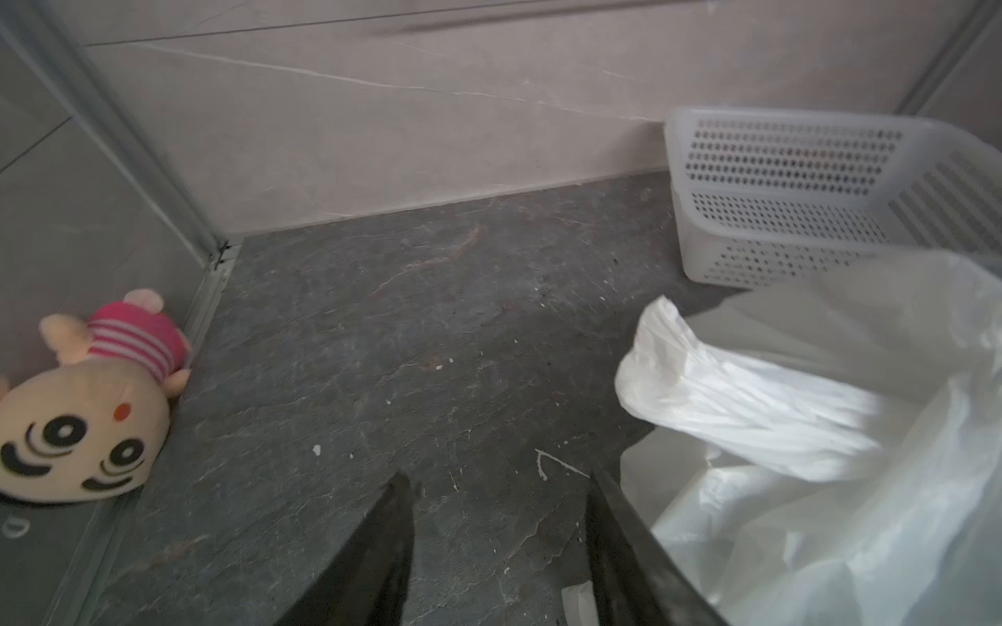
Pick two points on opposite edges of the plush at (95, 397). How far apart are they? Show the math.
Actual size: about 15.8 cm
Endpoints: (95, 313), (95, 498)
Size in the image = 498 - 313 = 185 px
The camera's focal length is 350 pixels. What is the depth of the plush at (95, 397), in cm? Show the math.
Depth = focal length * actual size / size in the image = 350 * 15.8 / 185 = 29.9 cm
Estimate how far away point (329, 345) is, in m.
0.40
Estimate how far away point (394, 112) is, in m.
0.47
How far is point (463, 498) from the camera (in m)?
0.29
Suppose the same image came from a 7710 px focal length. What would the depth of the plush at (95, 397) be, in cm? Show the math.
Depth = focal length * actual size / size in the image = 7710 * 15.8 / 185 = 658.5 cm
